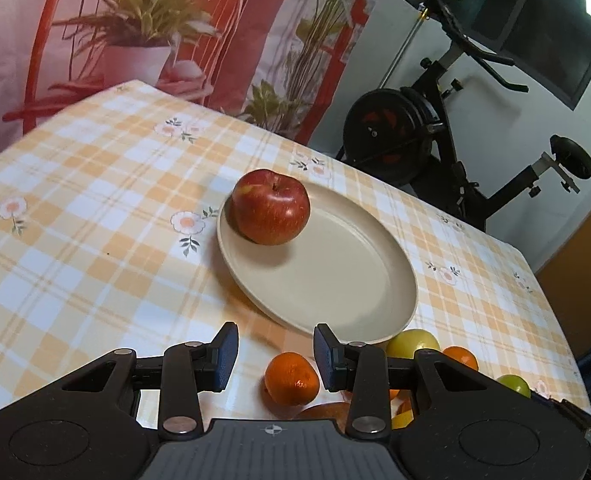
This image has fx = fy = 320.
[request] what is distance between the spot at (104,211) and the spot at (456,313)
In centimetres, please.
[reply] ~38.1 centimetres
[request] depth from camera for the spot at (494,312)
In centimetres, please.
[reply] Around 37.4 centimetres.
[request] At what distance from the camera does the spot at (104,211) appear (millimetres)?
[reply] The spot at (104,211) sits about 242 millimetres away.
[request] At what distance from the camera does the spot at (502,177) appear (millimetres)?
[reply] It's roughly 1247 millimetres from the lens.
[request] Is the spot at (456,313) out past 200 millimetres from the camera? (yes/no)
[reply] yes
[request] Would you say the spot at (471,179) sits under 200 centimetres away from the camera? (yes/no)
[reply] yes
